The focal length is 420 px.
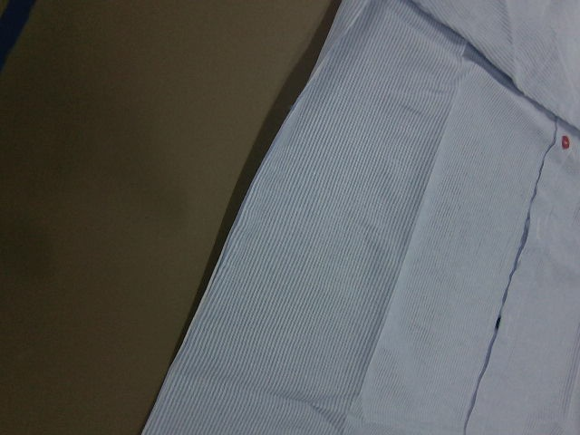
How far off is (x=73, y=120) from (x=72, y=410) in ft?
0.403

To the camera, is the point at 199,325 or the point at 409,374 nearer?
the point at 199,325

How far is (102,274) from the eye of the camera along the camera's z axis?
0.178m

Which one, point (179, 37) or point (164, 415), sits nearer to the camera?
point (179, 37)

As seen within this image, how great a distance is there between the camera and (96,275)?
177 millimetres

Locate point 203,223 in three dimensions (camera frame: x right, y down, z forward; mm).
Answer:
(-39, 2, 189)

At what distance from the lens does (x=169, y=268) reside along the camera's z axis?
0.611ft

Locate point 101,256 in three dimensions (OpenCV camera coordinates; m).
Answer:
(-0.079, 0.015, 0.176)

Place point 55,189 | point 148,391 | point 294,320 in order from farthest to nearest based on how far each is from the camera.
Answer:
point 294,320 > point 148,391 > point 55,189

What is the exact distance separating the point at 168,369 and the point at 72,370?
0.131ft

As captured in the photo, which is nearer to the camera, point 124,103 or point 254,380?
point 124,103

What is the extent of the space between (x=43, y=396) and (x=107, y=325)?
0.039 meters

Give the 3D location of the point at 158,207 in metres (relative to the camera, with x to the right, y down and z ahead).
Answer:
(-0.057, -0.005, 0.181)

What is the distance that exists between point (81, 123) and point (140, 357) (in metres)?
0.103

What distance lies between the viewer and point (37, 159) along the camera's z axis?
165 millimetres

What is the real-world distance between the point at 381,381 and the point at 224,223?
0.445 feet

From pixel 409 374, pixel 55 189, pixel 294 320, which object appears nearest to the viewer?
pixel 55 189

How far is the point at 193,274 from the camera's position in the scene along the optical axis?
7.47 inches

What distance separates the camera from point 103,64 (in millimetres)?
169

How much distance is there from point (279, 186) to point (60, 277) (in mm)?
103

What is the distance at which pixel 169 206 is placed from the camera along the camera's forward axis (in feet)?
0.598

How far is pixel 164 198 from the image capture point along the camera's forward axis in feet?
0.594

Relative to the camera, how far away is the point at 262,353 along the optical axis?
21.1cm
